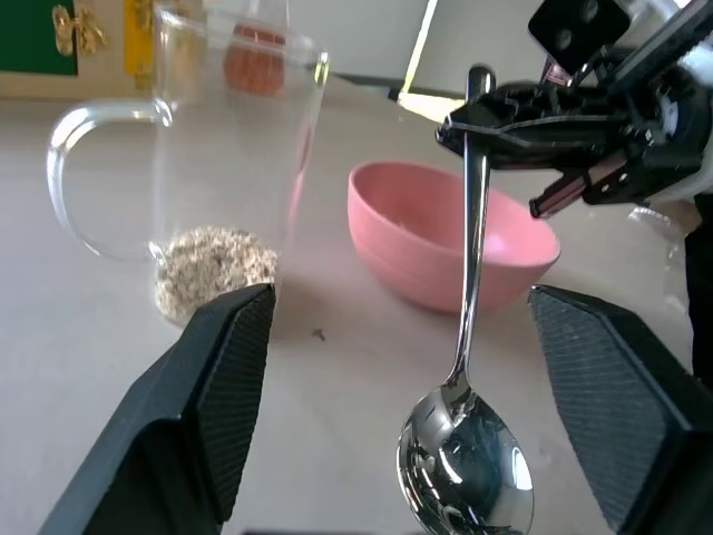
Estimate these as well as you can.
Input: Could you check if point (428, 191) is closer to the camera than 480 mm?
Output: Yes
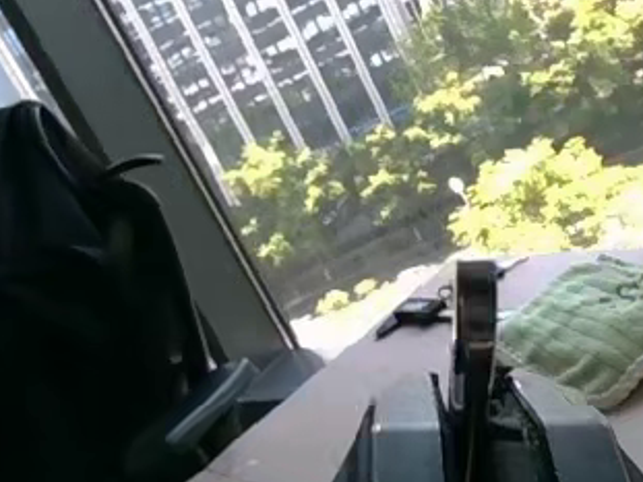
Input: Could you check if point (220, 412) is closer to the camera than 2200 mm?
Output: Yes
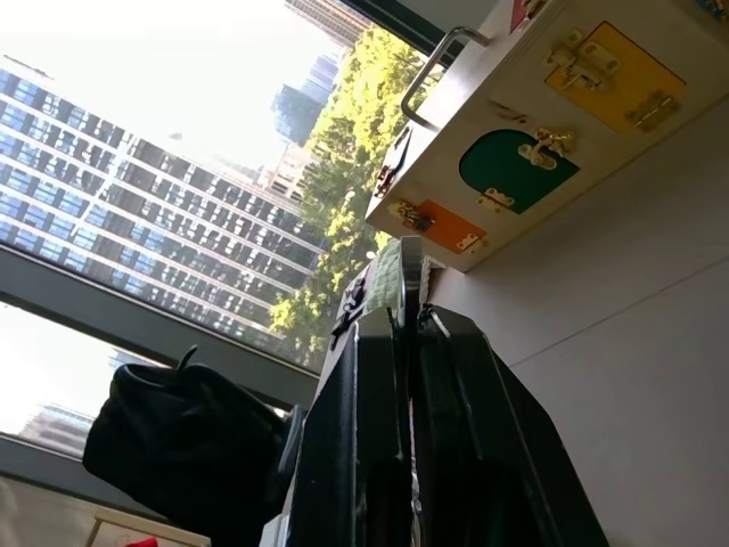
Input: Could you check if point (622, 344) is closer to the camera than 200 mm?
Output: No
